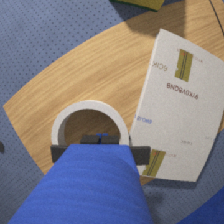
The gap from the gripper tips to the coin at (0, 146) is around eighteen centimetres.
